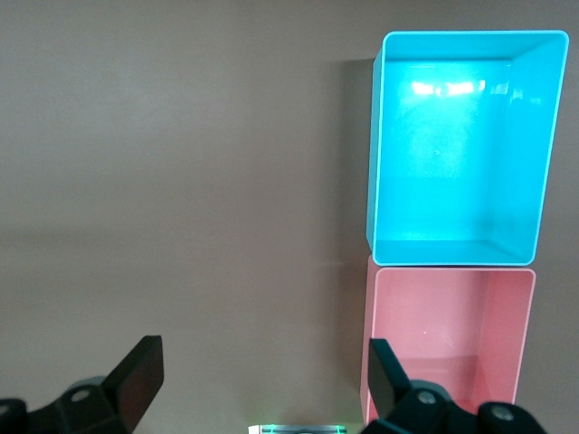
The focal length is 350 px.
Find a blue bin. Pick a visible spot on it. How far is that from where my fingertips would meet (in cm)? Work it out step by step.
Where the fingertips would meet: pixel (268, 345), depth: about 16.4 cm
Blue bin: pixel (465, 101), depth: about 55.9 cm
Ahead = object depth - fingertip depth = 55.9 - 16.4 = 39.5 cm
Right of the fingertips: about 29.0 cm
Down from the fingertips: about -24.8 cm
Straight-line distance = sqrt(ahead^2 + right^2 + down^2) = sqrt(39.5^2 + 29.0^2 + (-24.8)^2) = 54.9 cm
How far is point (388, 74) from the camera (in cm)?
55.1
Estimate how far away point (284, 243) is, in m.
0.616
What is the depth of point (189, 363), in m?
0.674
